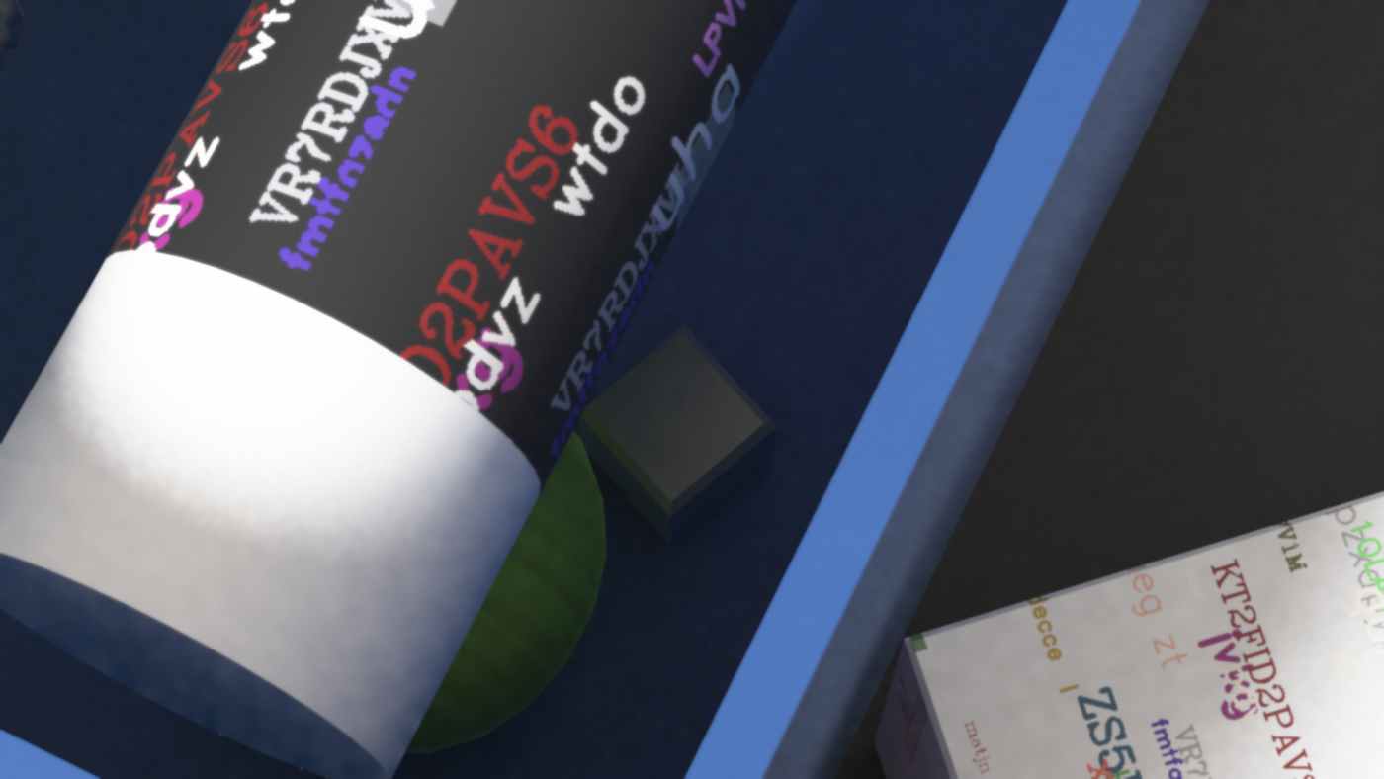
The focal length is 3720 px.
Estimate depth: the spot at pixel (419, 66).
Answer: About 17 inches from the camera.
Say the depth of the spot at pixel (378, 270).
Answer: It's 17 inches away.
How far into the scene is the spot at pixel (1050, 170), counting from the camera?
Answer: Around 15 inches.
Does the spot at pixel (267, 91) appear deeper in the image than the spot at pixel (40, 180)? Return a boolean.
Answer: False
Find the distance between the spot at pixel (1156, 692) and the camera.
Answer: Maybe 18 inches.
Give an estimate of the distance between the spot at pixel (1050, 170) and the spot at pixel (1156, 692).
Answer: My estimate is 4 inches.
